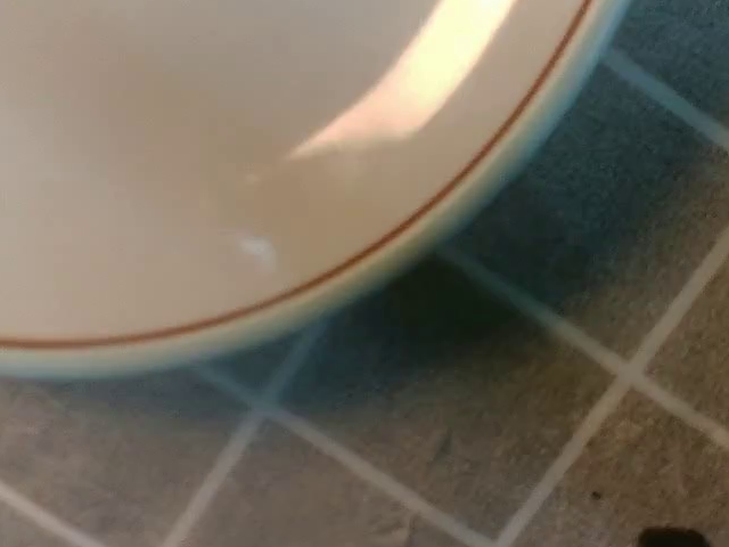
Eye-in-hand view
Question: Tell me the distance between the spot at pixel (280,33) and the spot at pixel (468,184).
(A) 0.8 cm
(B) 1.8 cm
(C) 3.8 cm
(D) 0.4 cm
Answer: C

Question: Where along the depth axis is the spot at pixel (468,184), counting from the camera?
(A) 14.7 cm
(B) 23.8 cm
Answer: A

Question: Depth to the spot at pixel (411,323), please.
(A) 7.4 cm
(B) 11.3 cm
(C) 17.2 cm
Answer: C

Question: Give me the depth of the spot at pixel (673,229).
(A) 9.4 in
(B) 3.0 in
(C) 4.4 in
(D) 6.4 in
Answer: D

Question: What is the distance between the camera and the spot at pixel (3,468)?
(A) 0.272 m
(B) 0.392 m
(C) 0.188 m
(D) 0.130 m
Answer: C

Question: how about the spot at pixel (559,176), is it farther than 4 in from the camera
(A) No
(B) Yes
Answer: B

